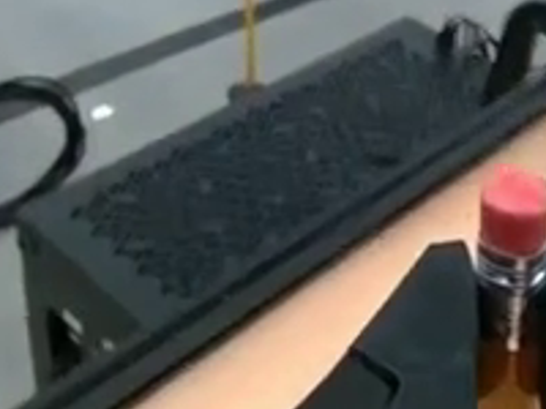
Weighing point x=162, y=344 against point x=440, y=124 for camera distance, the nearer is point x=162, y=344.
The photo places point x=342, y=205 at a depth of 46.5 cm.
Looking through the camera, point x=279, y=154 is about 92.0 cm away.
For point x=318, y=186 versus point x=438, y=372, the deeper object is point x=318, y=186.
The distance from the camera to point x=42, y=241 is 85.0 cm.
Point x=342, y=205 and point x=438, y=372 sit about 39.5 cm from each other.
